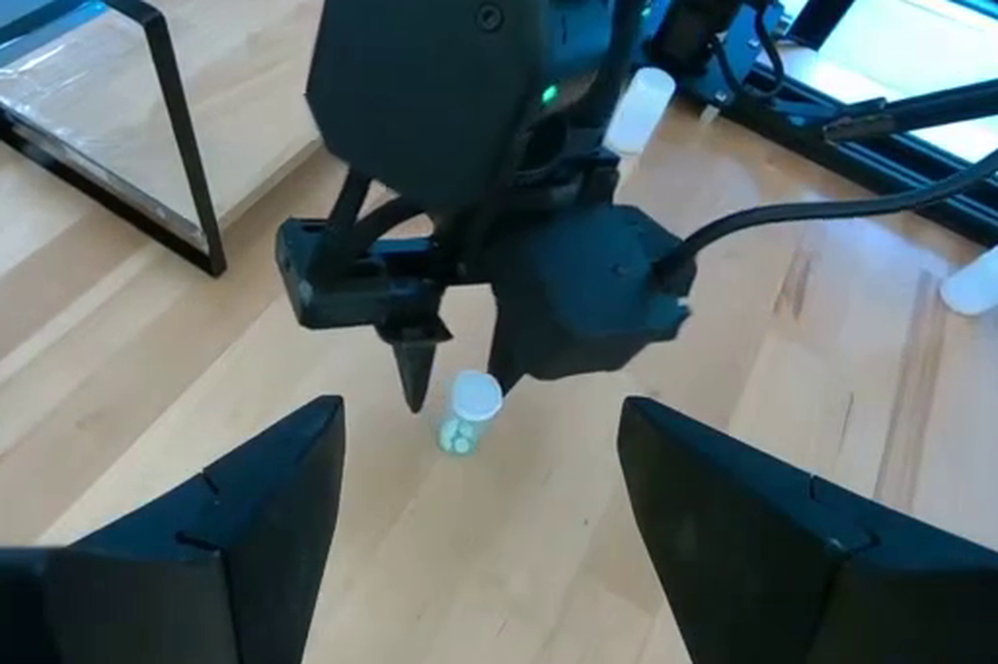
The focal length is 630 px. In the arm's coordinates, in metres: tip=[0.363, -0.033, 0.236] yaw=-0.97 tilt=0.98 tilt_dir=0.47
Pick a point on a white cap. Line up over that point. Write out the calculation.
White cap: pixel (476, 388)
Where the gripper would land: (348, 648)
Offset right in the picture: about 0.049 m
Offset up in the picture: about 0.110 m
Picture right, in the arm's axes = (cos(yaw), sin(yaw)) = (cos(-0.97), sin(-0.97)) = (0.565, -0.825)
Picture up, in the arm's axes = (-sin(yaw), cos(yaw)) = (0.825, 0.565)
Move = offset right * picture right + offset up * picture up = 0.049 * (0.565, -0.825) + 0.110 * (0.825, 0.565) = (0.118, 0.022) m
Goal = tip + move = (0.363, -0.033) + (0.118, 0.022) = (0.481, -0.011) m
Distance to move = sqrt(0.118^2 + 0.022^2) = 0.120 m
Lined up before the move (within 0.02 m)? 0.120 >= 0.02, so no
